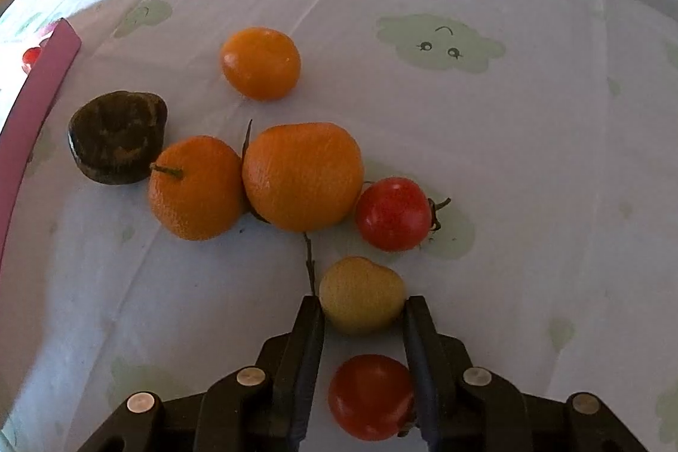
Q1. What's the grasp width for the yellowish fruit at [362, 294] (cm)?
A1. Just about 2.7 centimetres.

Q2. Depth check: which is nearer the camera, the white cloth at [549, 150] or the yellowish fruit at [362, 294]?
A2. The yellowish fruit is closest.

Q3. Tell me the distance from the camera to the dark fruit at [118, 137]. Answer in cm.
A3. The camera is 13.2 centimetres from the dark fruit at [118, 137].

